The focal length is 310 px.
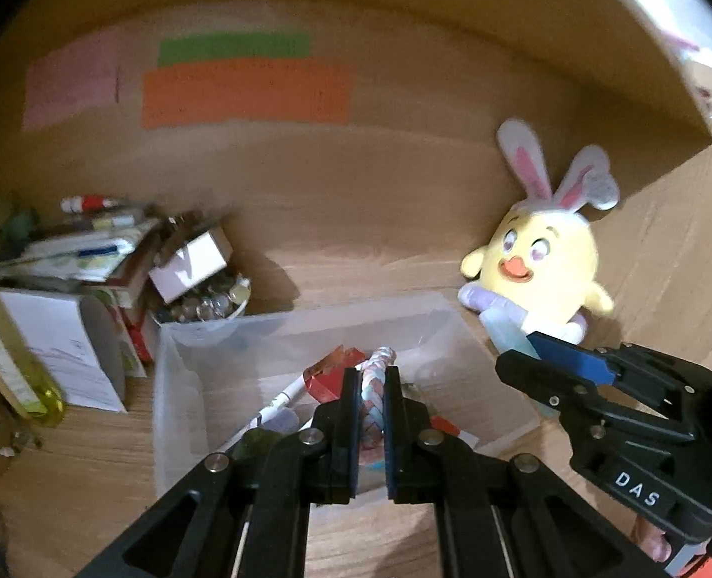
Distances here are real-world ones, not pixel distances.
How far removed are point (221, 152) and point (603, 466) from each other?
34.5 centimetres

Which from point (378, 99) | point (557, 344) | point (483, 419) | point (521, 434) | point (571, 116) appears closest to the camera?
point (557, 344)

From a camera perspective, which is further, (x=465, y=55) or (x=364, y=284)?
(x=364, y=284)

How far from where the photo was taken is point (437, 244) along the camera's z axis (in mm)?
391

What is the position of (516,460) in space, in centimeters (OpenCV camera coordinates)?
(4.2, 4.5, 6.3)

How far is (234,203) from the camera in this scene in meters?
0.293

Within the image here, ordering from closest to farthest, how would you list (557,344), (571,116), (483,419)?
(557,344), (483,419), (571,116)

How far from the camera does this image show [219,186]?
0.277m

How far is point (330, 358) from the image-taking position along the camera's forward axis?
26.3 cm

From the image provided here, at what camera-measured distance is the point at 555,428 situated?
254 mm

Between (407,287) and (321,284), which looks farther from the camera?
(407,287)

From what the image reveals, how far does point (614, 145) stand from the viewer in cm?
25.3

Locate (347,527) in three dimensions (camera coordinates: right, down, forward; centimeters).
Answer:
(-0.9, 17.3, 17.4)

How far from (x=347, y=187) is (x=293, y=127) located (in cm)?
8.7

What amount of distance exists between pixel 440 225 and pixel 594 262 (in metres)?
0.199

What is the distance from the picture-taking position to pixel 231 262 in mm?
311

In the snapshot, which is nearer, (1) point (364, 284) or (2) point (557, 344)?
(2) point (557, 344)

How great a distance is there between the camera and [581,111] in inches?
11.38

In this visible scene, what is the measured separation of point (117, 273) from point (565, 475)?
44.2cm

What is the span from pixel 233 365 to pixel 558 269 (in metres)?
0.338

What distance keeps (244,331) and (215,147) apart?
178mm

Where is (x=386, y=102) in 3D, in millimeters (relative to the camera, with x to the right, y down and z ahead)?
(28, -189, 269)

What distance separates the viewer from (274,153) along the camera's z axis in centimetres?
27.5
